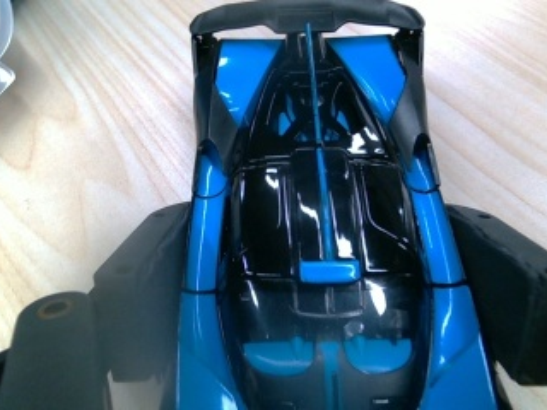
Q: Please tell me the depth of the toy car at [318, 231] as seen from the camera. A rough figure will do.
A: ~8 cm.
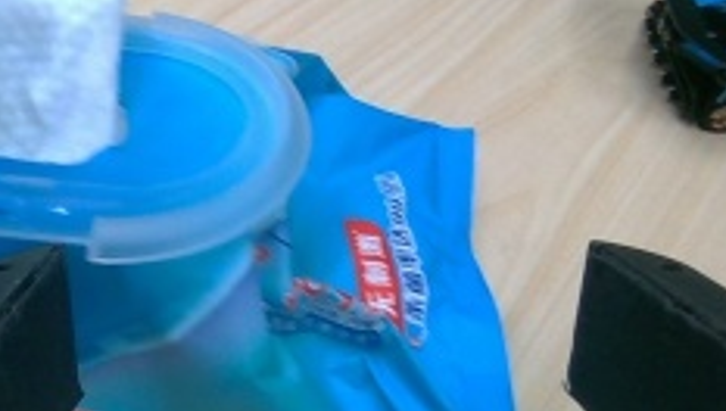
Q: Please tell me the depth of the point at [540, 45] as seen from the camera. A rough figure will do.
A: ~30 cm.
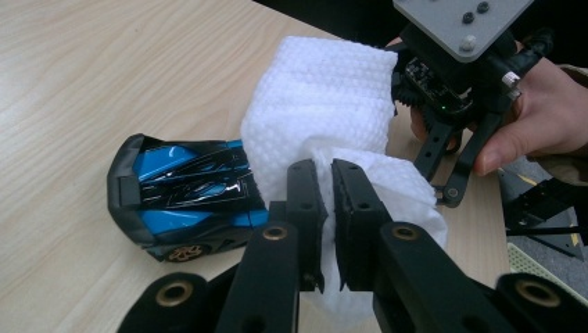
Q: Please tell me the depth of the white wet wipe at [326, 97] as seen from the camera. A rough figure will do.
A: ~10 cm.
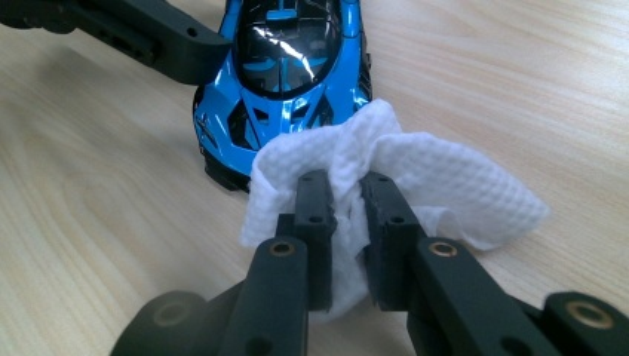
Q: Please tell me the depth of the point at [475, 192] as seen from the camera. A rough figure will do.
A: ~9 cm.
